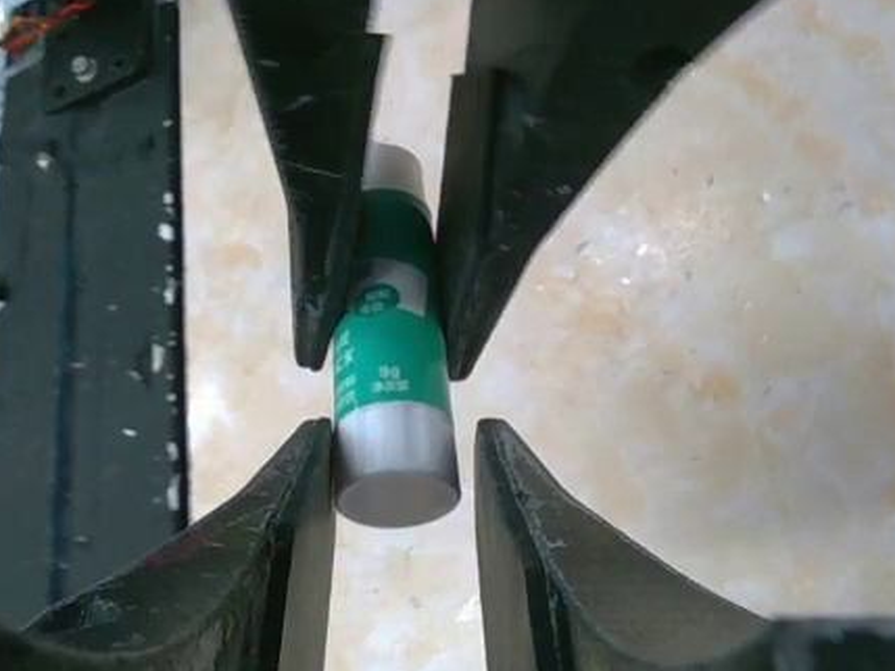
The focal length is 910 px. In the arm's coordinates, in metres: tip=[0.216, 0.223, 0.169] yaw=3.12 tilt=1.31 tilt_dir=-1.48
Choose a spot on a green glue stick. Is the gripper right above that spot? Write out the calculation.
Green glue stick: at (389, 363)
Where the gripper would land: (406, 441)
Offset right in the picture ≈ 0.002 m
Offset up in the picture ≈ 0.009 m
Picture right, in the arm's axes = (cos(yaw), sin(yaw)) = (cos(3.12), sin(3.12)) = (-1.000, 0.022)
Picture up, in the arm's axes = (-sin(yaw), cos(yaw)) = (-0.022, -1.000)
Move = offset right × picture right + offset up × picture up = 0.002 × (-1.000, 0.022) + 0.009 × (-0.022, -1.000) = (-0.002, -0.009) m
New position = tip + move = (0.216, 0.223) + (-0.002, -0.009) = (0.214, 0.214) m
Distance to move = √((-0.002)² + (-0.009)²) = 0.009 m
Lined up (within 0.02 m)? 0.009 < 0.02, so yes
